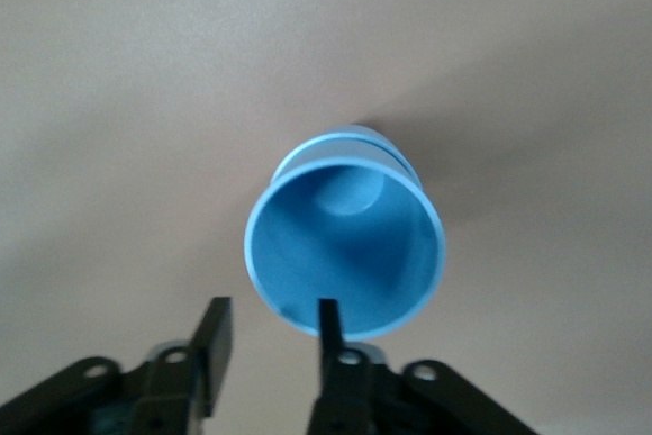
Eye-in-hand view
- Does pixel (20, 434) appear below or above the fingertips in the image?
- In the image, pixel (20, 434) is below the fingertips.
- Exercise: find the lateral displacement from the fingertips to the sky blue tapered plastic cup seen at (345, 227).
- Roughly 4.0 centimeters to the right.
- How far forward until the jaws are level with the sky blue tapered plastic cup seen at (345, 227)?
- That'd be 13.7 centimeters.
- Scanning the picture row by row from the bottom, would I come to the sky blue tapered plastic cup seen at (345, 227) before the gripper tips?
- No.
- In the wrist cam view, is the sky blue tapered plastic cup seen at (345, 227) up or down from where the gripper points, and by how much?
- 0.2 centimeters up in the wrist view.
